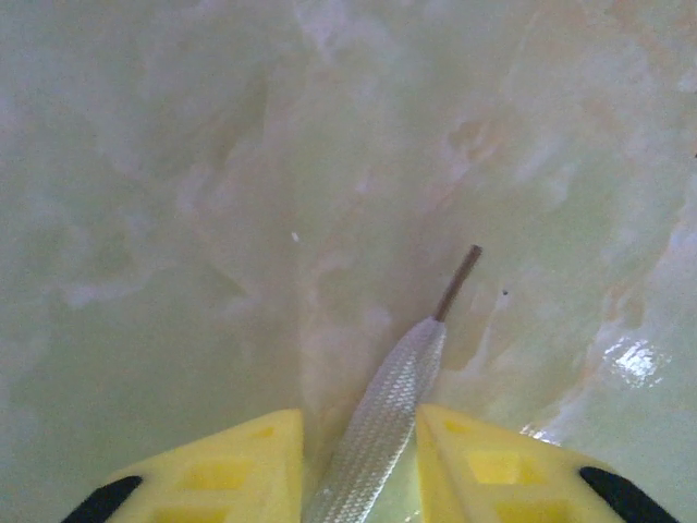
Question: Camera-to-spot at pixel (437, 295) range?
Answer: Approximately 9.3 cm.

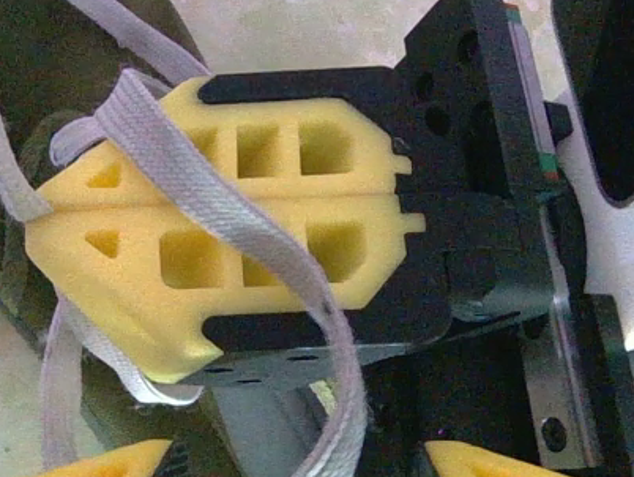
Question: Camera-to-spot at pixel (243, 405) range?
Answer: Approximately 19.5 cm.

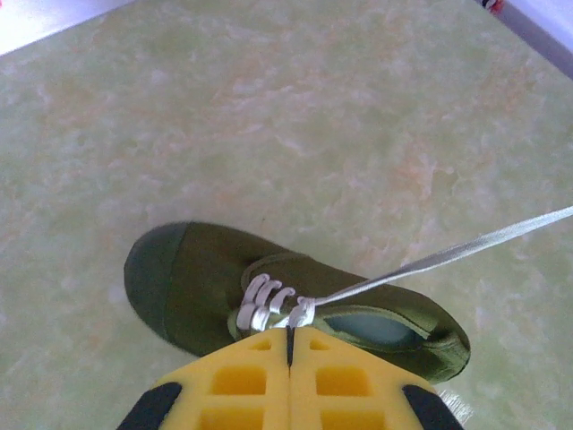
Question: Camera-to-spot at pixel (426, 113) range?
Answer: Approximately 43.8 cm.

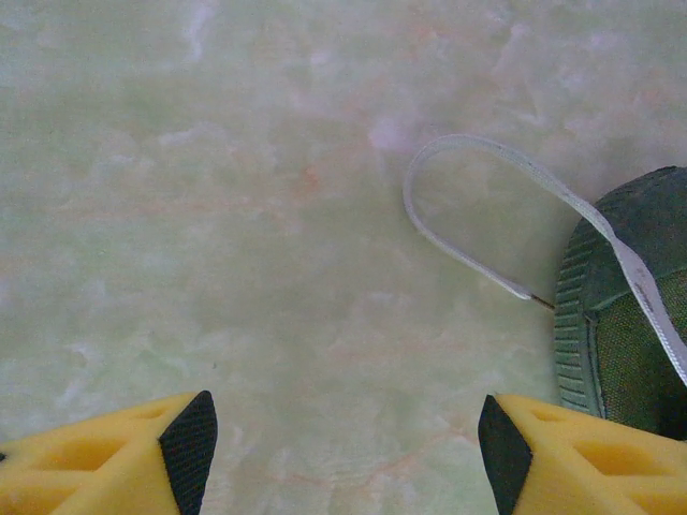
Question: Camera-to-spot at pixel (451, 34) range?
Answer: Approximately 19.9 cm.

